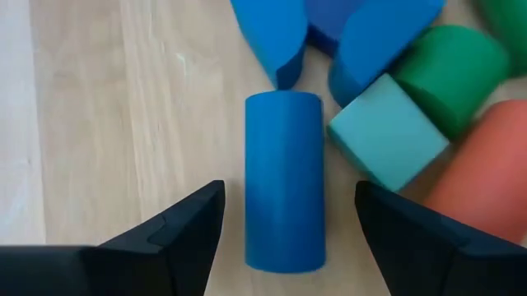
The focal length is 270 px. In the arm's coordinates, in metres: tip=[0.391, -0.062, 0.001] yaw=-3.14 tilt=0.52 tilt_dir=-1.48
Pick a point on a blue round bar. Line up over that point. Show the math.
Blue round bar: at (283, 189)
Where the gripper would land: (290, 197)
Error right in the image ≈ -0.003 m
Error up in the image ≈ 0.003 m
Image right, in the arm's axes = (cos(yaw), sin(yaw)) = (cos(-3.14), sin(-3.14)) = (-1.000, -0.002)
Image up, in the arm's axes = (-sin(yaw), cos(yaw)) = (0.002, -1.000)
Move = error right · image right + error up · image up = -0.003 · (-1.000, -0.002) + 0.003 · (0.002, -1.000) = (0.003, -0.003) m
New position = tip + move = (0.391, -0.062) + (0.003, -0.003) = (0.394, -0.065) m
Length of the move = √(0.003² + (-0.003)²) = 0.004 m
Lined up before moving (within 0.02 m)? 0.004 < 0.02, so yes
